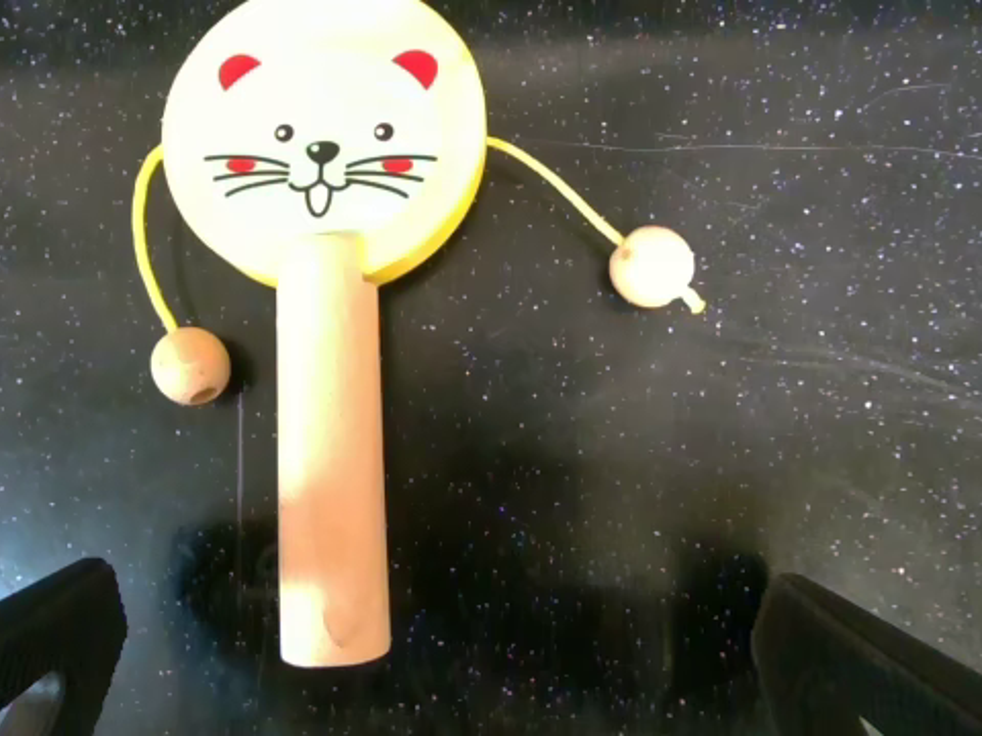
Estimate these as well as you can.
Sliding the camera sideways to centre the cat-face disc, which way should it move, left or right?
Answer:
left
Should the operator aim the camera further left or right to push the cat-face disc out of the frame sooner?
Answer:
right
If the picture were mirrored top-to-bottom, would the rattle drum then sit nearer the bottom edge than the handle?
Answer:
yes
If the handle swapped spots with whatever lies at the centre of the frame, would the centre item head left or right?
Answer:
left
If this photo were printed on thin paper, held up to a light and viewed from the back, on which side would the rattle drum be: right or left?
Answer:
right
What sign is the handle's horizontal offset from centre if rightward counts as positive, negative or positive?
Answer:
negative
